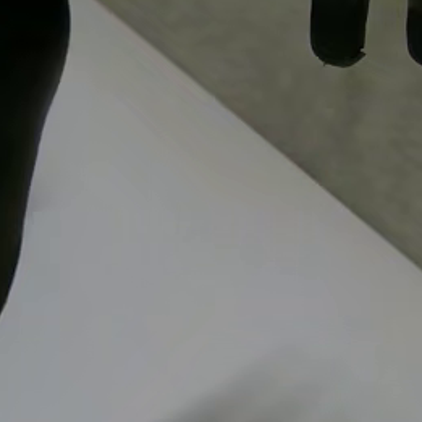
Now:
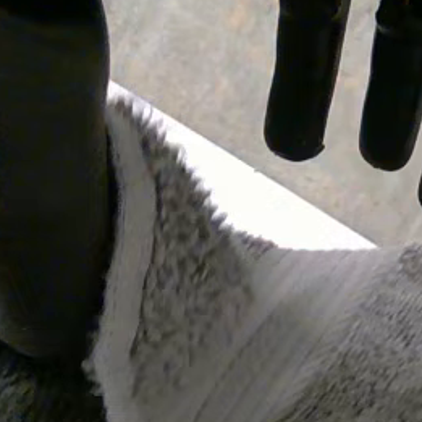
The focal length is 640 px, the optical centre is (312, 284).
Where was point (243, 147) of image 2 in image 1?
[150, 29]
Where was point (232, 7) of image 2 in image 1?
out of view
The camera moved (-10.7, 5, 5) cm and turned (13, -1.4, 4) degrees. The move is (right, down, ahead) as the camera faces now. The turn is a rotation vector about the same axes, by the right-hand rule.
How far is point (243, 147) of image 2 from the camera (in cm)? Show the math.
Same point in image 1: (150, 29)
Lens distortion: small
With the camera's turn undone = (150, 29) rotated by (-13, 1.4, -4) degrees = (164, 197)
Disparity in x = 164 - 243 = -79 px
Pixels from centre = 164 - 312 = -148 px
Depth = (focal length * move right - pixels from centre * move ahead) / disparity = (640 * (-10.7) - (-148) * 5) / (-79) = (-6848 - (-740)) / (-79) = -6108 / (-79) = 77.3 cm
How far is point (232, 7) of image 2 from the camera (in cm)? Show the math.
Same point in image 1: out of view, so can't triangulate
Depth: about 75.6 cm
